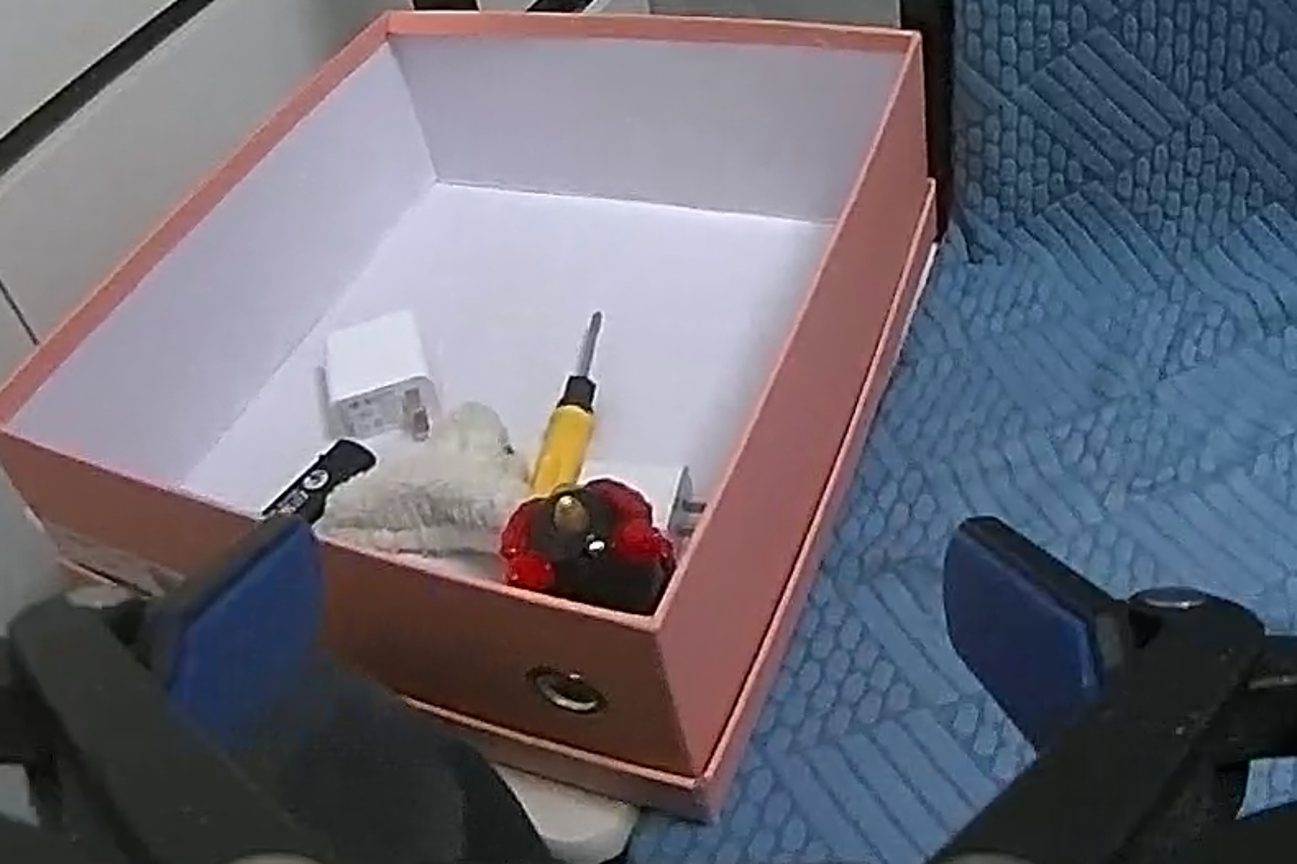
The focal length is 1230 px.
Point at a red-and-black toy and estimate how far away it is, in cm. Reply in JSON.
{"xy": [591, 534], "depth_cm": 39.0}
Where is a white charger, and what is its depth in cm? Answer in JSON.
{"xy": [378, 388], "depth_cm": 55.4}
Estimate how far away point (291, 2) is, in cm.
82.2
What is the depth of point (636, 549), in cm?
38.7
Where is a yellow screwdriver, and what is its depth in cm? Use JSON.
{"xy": [568, 419], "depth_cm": 52.8}
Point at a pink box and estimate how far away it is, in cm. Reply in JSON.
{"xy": [449, 602], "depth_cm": 35.1}
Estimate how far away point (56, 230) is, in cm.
68.8
